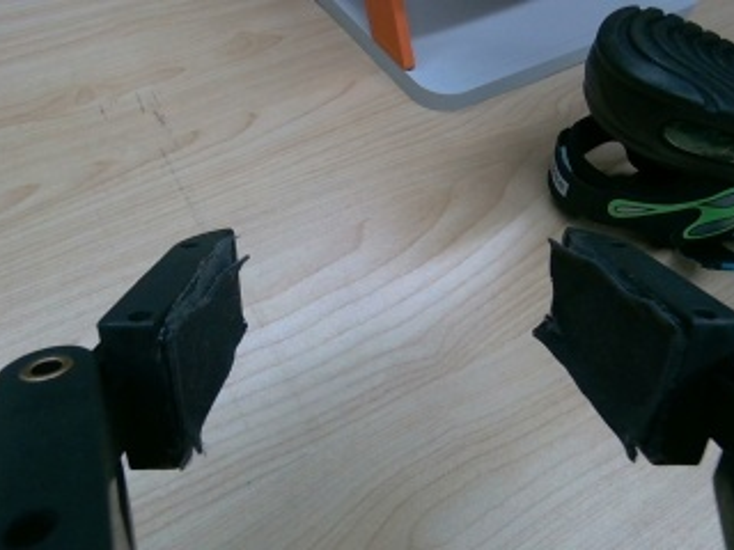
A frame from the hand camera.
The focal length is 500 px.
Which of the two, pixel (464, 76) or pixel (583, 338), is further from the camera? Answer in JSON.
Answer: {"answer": "pixel (464, 76)"}
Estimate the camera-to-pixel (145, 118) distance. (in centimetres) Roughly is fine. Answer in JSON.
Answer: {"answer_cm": 27}
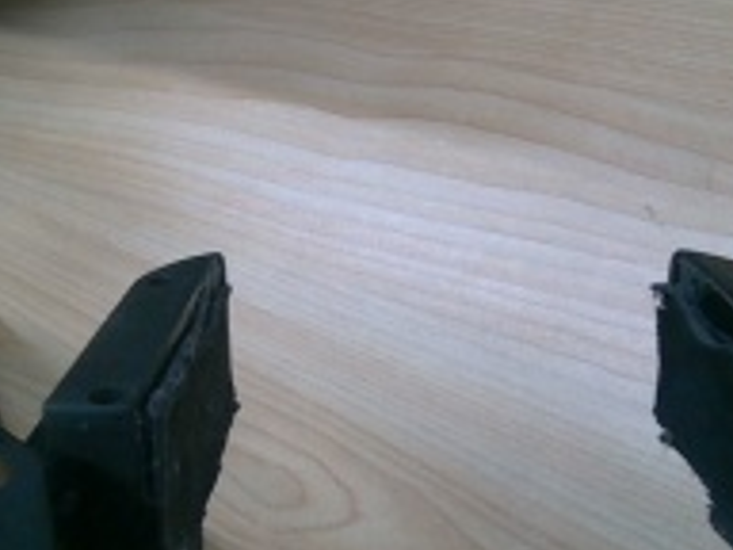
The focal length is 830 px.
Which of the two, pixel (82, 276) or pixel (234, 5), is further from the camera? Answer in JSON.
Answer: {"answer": "pixel (234, 5)"}
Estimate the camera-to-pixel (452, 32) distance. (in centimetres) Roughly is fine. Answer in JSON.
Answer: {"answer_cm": 27}
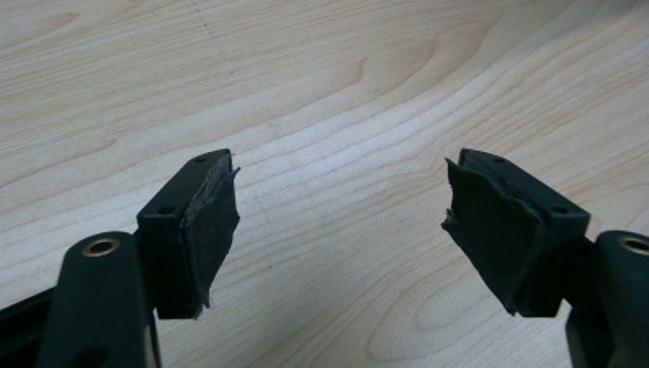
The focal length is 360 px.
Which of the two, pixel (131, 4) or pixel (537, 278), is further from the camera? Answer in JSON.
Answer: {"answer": "pixel (131, 4)"}
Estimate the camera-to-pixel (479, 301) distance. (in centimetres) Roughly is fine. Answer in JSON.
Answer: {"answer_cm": 14}
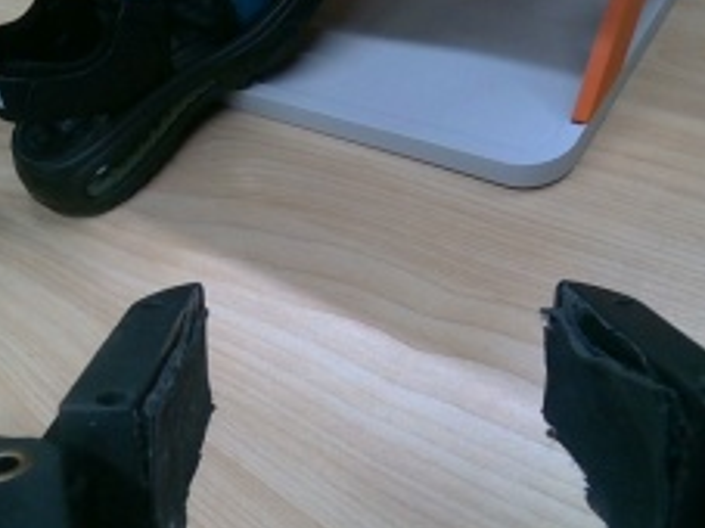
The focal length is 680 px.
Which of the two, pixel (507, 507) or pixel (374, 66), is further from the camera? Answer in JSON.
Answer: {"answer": "pixel (374, 66)"}
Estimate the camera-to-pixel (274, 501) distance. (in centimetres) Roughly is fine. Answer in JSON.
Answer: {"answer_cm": 22}
